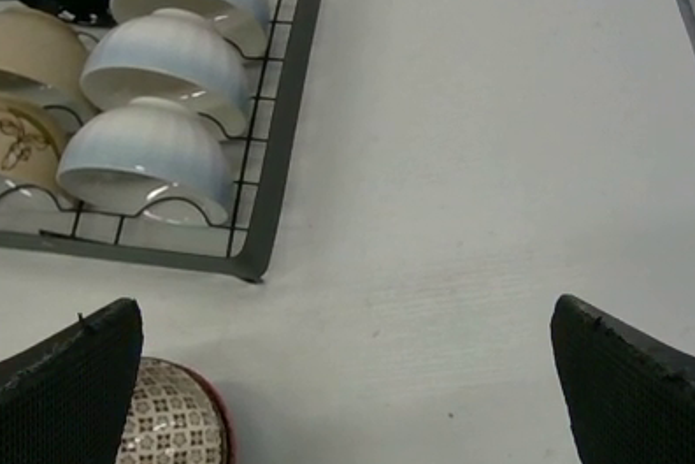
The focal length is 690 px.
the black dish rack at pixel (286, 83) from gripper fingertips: 14.6in
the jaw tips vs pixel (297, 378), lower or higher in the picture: Higher
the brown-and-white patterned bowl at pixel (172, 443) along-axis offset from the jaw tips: 2.8in
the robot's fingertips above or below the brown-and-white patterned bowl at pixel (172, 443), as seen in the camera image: Above
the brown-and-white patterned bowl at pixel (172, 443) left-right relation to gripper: Left
